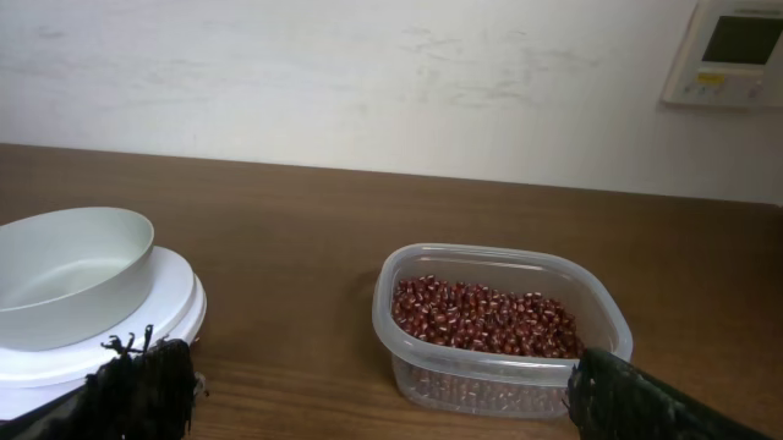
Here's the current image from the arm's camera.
The bowl at (75, 251) is positioned to the gripper's left.
For the fingertips to be even with the bowl at (75, 251), the arm must advance 203 millimetres.
